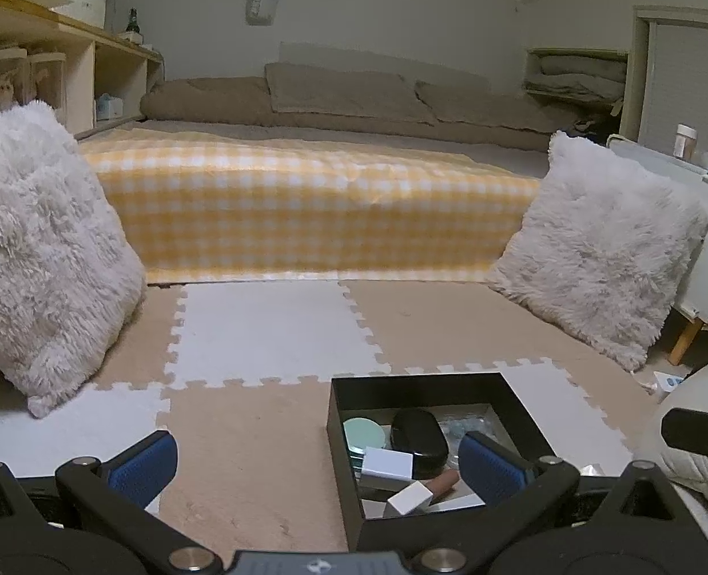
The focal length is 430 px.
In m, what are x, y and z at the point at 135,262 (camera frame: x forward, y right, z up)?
(0.598, -0.335, 0.046)

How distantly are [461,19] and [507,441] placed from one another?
2307 mm

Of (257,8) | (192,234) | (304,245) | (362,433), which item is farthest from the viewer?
(257,8)

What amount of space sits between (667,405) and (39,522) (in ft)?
2.019

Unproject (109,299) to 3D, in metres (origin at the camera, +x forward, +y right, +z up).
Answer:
(0.495, -0.320, -0.009)

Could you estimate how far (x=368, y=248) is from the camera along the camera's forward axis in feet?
2.588

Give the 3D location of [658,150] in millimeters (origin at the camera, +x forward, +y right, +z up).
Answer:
(1366, 1264, 600)

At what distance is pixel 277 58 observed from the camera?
1.862 m

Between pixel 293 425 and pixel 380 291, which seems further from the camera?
pixel 380 291

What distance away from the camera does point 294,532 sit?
12.61 inches

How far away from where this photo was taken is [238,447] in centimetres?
40.5

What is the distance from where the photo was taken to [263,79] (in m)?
1.777

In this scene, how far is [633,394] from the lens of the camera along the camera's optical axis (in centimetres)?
56.7

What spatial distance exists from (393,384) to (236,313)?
1.045ft

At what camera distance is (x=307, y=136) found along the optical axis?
1.634 meters

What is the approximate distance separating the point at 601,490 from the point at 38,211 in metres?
0.543

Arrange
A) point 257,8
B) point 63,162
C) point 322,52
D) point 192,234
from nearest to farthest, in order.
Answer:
1. point 63,162
2. point 192,234
3. point 257,8
4. point 322,52

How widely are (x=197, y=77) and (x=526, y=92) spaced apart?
71.68 inches

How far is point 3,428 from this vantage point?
0.347 m

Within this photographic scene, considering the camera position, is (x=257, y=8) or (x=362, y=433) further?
(x=257, y=8)

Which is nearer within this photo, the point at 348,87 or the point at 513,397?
the point at 513,397

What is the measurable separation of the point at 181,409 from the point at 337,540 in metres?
0.236

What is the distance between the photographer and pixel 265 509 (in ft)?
1.115
